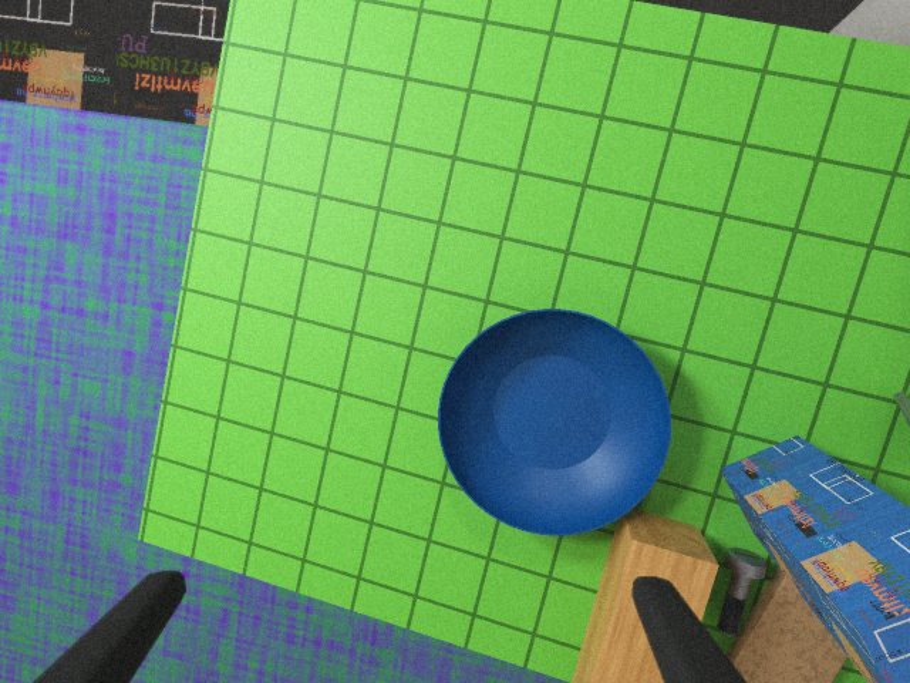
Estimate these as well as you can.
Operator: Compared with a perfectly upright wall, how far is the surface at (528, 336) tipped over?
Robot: 53 deg
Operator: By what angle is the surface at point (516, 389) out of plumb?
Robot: 90 deg
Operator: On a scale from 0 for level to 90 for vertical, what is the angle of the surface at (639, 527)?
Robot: 90 deg
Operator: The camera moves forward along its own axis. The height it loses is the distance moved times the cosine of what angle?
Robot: 11 deg
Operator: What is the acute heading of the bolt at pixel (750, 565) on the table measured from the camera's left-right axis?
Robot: 78 deg
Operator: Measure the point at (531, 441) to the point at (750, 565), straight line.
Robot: 15 cm
